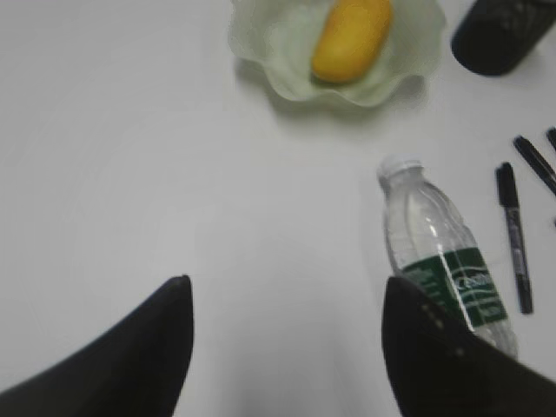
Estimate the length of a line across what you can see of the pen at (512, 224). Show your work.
Real size ≈ 13.5 cm
Endpoints: (502, 164), (527, 313)
Size in the image = √((527 − 502)² + (313 − 164)²) = 151 px
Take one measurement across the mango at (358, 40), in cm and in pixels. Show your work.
Real size ≈ 6.0 cm
Endpoints: (323, 27), (380, 49)
Size in the image = √((380 − 323)² + (49 − 27)²) = 61 px
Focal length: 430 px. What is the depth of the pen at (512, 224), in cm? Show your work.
Depth = focal length × real size ÷ size in the image = 430 × 13.5 ÷ 151 = 38.4 cm
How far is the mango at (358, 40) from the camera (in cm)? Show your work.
Depth = focal length × real size ÷ size in the image = 430 × 6.0 ÷ 61 = 42.3 cm
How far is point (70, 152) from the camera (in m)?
0.382
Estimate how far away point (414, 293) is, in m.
0.106
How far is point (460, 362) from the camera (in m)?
0.077
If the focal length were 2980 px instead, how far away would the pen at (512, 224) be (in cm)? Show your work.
Depth = focal length × real size ÷ size in the image = 2980 × 13.5 ÷ 151 = 266.4 cm
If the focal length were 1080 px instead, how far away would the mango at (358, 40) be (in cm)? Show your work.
Depth = focal length × real size ÷ size in the image = 1080 × 6.0 ÷ 61 = 106.2 cm
